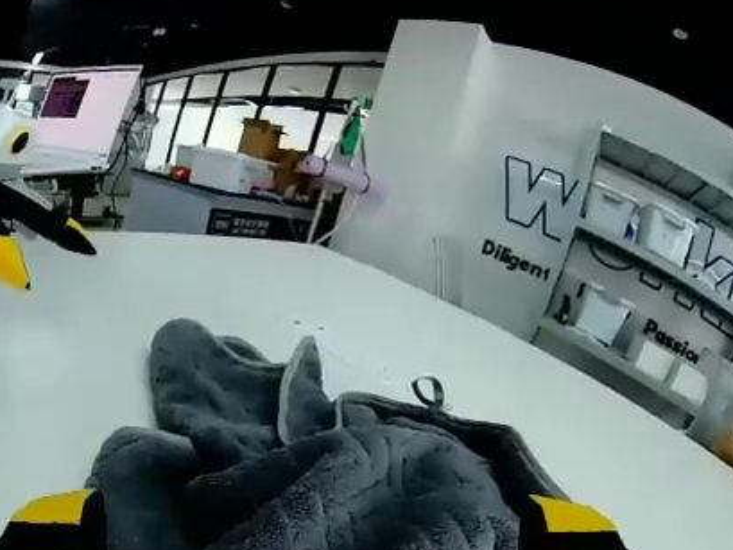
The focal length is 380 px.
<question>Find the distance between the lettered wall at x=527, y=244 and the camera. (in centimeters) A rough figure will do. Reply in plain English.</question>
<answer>Estimated at 254 cm.</answer>
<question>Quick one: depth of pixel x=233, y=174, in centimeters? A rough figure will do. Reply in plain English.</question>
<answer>Around 227 cm.</answer>
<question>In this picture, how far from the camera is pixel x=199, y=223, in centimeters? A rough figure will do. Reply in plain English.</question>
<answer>Approximately 222 cm.</answer>
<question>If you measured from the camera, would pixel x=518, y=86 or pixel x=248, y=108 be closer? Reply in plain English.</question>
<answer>Pixel x=518, y=86.</answer>
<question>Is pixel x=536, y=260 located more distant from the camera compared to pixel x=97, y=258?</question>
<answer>yes</answer>
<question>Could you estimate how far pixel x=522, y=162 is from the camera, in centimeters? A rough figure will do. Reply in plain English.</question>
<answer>258 cm from the camera.</answer>
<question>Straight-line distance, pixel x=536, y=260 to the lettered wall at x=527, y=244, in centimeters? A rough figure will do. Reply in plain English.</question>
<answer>My estimate is 13 cm.</answer>
